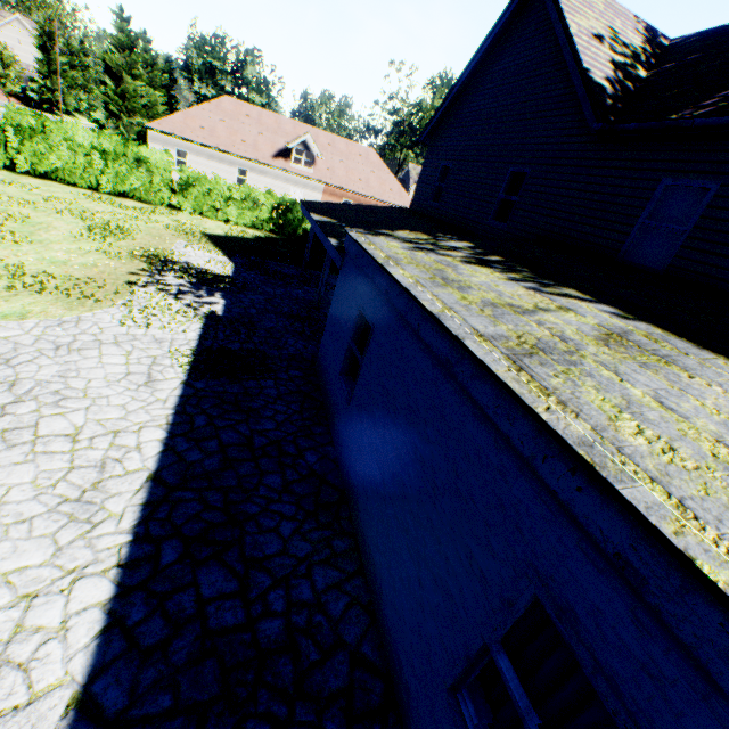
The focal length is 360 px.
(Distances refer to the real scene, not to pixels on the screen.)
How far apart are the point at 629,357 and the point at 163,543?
5397 millimetres

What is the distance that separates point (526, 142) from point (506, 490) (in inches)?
442

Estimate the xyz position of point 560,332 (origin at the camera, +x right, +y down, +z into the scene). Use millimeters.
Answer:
(1954, -323, 3625)

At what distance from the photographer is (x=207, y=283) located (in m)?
12.5

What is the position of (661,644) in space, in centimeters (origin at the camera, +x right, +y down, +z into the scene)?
(137, 129, 168)

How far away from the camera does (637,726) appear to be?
67.9 inches

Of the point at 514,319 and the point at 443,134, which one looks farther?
the point at 443,134

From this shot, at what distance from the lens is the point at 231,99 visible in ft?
112

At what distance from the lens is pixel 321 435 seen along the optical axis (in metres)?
7.04

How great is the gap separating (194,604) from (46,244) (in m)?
12.7

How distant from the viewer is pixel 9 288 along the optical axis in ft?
27.5

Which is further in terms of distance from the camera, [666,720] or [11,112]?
[11,112]

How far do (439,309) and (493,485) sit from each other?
187 centimetres

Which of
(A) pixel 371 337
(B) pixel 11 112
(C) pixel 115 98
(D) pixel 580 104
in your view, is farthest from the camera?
(C) pixel 115 98

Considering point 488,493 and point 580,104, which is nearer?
point 488,493

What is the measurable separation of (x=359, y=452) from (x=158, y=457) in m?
3.02

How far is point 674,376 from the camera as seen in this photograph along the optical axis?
2982 mm

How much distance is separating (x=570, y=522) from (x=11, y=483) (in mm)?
6084

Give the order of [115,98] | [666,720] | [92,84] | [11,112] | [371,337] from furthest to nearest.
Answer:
[92,84] > [115,98] > [11,112] > [371,337] > [666,720]

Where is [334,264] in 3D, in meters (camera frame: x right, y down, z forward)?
(-1.71, -5.63, 20.59)

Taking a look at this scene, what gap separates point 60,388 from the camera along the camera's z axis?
615cm

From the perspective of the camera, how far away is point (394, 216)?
14.3m

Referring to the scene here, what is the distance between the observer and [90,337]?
770 centimetres
